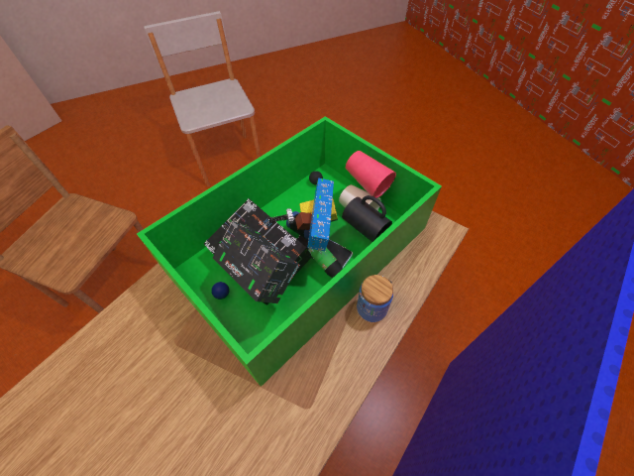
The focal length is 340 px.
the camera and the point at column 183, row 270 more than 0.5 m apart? yes
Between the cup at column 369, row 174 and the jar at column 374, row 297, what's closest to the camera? jar
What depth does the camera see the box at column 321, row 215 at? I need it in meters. 0.789
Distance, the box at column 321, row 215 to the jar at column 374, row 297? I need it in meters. 0.219
